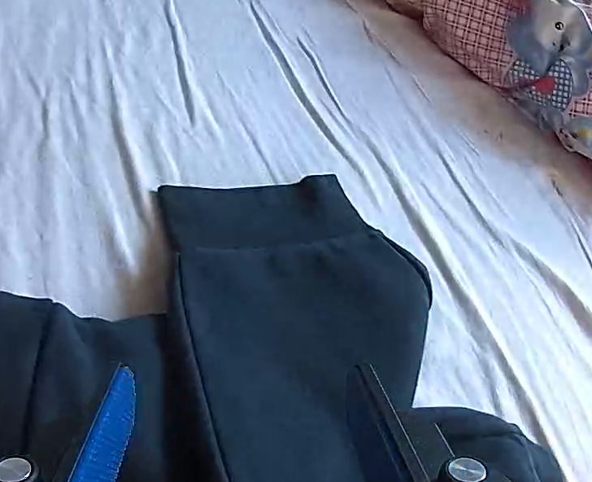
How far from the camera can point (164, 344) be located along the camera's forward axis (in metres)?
0.205

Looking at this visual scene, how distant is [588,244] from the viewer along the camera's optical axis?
1.514 feet

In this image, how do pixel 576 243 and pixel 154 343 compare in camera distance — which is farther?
pixel 576 243

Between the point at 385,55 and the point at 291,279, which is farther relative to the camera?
the point at 385,55

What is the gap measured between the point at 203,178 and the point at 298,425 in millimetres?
153

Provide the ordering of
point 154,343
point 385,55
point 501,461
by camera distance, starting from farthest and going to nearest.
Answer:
point 385,55, point 501,461, point 154,343

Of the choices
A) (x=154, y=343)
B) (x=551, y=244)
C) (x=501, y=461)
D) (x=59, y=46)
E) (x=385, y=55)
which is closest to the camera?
(x=154, y=343)

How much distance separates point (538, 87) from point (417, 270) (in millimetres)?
379

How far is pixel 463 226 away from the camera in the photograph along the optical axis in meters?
0.375

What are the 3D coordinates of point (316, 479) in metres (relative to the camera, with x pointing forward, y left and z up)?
(0.187, -0.010, -0.096)

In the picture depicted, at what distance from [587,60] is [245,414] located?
0.550m

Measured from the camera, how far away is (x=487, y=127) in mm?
506

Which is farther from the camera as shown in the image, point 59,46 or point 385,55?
point 385,55

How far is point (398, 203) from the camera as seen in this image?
1.163 feet

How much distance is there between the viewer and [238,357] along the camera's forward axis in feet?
0.692

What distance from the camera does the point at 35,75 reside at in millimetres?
279

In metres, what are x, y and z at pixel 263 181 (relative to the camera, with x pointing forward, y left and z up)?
(0.309, 0.020, 0.036)

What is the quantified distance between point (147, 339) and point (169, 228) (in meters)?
0.069

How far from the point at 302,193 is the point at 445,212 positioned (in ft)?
0.432

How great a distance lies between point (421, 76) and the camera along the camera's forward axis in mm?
505

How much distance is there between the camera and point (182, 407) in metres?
0.187

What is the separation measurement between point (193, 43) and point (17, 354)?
0.950 ft

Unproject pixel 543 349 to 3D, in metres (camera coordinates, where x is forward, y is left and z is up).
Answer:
(0.336, -0.187, -0.079)
